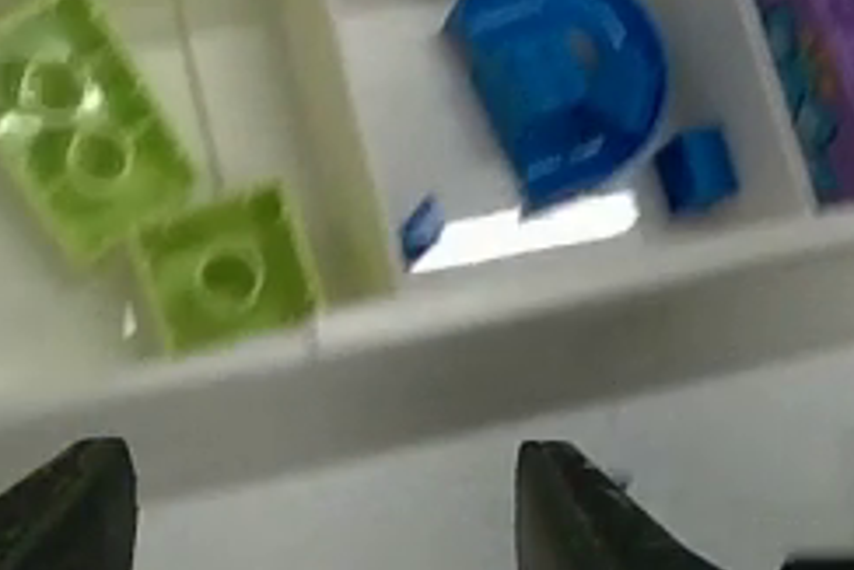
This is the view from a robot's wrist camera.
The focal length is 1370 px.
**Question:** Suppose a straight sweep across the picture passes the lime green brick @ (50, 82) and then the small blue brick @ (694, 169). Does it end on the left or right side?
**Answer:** right

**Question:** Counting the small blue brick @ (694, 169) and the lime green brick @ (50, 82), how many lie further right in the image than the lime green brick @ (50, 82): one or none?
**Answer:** one

